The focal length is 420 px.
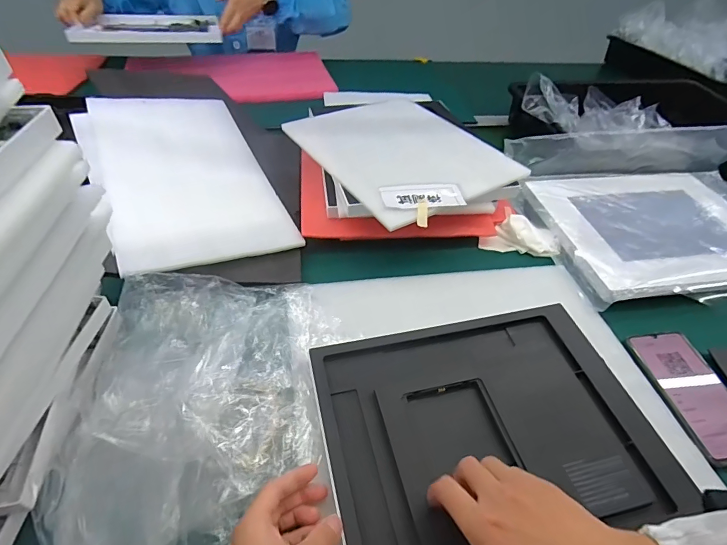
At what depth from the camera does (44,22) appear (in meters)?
1.068

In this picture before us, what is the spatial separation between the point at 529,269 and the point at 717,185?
1.307 ft

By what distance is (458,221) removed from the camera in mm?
602

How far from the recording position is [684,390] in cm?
44.4

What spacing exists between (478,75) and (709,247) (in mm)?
754

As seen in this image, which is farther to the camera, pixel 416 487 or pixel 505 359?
pixel 505 359

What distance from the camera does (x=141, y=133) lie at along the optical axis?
633 millimetres

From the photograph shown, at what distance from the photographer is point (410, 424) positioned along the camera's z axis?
0.387 metres

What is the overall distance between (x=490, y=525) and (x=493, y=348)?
0.214m

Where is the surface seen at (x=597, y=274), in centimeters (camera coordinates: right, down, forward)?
(29.8, 0.3, 53.7)

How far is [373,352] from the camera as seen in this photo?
1.437 feet

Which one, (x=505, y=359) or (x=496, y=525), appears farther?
(x=505, y=359)

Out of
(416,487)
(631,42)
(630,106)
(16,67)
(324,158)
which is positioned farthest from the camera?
(631,42)

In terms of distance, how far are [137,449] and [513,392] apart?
1.150 feet

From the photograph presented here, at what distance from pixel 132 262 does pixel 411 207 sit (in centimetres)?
33.1

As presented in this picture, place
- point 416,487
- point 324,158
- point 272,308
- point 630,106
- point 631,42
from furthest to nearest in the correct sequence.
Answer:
point 631,42, point 630,106, point 324,158, point 272,308, point 416,487

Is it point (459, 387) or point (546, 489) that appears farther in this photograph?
point (459, 387)

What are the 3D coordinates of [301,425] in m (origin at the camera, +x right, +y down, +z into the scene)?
(-0.059, 0.146, 0.393)

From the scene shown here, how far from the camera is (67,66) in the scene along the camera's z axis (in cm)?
99.6

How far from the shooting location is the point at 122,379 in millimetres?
400

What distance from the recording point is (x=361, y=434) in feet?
1.251

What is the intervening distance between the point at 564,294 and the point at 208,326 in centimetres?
43.4

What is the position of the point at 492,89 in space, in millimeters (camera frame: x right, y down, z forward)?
(341, -486, 1119)
